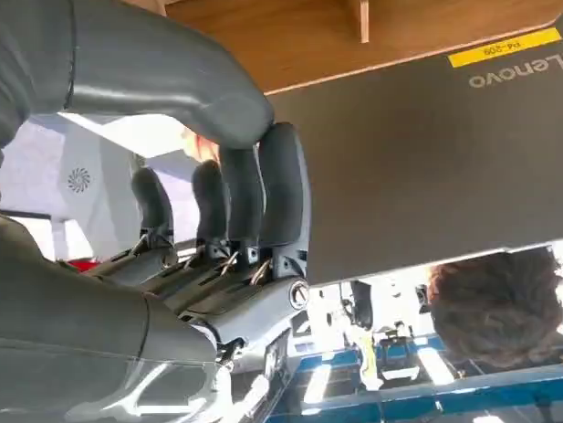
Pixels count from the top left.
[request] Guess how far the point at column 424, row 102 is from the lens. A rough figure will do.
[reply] 285 millimeters or so.
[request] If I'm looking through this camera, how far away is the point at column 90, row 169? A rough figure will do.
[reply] It's 1439 millimeters away.
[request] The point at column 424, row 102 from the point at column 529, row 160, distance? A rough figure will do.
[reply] Roughly 78 millimeters in a straight line.
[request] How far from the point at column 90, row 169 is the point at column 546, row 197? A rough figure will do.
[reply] The distance is about 1485 millimeters.
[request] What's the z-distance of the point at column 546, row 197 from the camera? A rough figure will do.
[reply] Its depth is about 244 millimeters.
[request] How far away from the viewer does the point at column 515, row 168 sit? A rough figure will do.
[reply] Its depth is about 254 millimeters.
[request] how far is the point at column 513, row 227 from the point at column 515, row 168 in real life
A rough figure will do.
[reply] 40 millimeters
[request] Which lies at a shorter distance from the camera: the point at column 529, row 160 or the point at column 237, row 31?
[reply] the point at column 237, row 31
